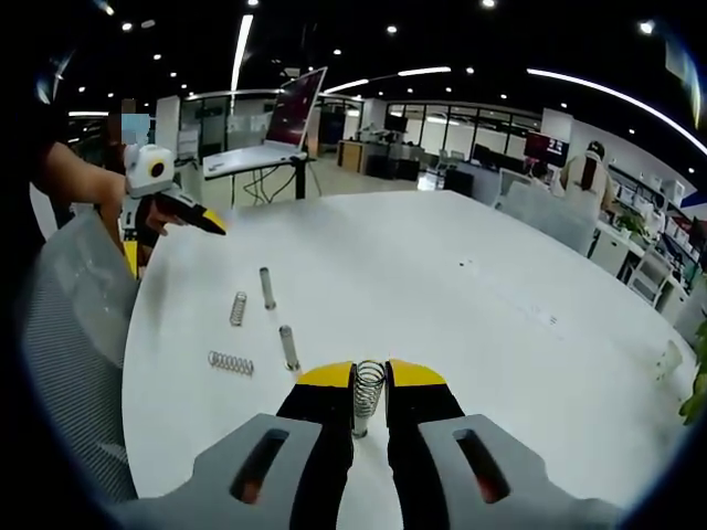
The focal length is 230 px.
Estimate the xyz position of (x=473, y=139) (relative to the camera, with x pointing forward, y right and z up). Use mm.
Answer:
(4461, 2565, 2823)

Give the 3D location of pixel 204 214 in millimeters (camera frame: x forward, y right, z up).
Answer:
(295, -238, 72)

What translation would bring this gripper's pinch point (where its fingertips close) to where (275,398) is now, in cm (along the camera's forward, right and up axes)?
(6.2, -8.7, -6.9)

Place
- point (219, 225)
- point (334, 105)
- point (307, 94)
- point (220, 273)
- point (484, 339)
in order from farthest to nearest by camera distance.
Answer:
point (334, 105)
point (307, 94)
point (220, 273)
point (219, 225)
point (484, 339)

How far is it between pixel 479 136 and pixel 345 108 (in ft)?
11.062

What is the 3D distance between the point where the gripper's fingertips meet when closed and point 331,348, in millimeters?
136

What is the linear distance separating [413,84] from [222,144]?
4.738 meters

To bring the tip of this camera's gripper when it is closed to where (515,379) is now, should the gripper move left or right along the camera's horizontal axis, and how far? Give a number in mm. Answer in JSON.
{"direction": "right", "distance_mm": 182}

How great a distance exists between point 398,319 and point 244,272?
0.255 meters

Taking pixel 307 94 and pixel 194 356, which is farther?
pixel 307 94

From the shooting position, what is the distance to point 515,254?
1.737 ft

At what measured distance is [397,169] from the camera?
4691 mm

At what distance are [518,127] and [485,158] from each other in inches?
48.69

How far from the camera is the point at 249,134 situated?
4327 mm

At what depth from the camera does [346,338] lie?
10.48 inches

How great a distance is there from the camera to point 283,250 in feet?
1.417

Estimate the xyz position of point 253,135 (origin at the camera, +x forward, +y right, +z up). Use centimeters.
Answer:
(437.4, -246.4, 288.1)

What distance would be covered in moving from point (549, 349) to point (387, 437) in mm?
274

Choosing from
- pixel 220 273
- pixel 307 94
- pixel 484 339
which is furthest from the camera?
pixel 307 94

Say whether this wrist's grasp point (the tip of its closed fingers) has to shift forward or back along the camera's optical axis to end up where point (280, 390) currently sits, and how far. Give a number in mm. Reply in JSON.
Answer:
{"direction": "forward", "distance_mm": 70}

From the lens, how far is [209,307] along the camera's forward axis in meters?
0.274

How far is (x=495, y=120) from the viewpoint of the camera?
4.002 m

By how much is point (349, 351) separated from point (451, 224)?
0.536 m

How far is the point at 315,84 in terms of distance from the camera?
45.3cm

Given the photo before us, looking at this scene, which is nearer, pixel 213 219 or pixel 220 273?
pixel 213 219

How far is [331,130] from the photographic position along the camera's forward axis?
5.180 meters

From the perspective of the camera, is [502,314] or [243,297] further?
[502,314]
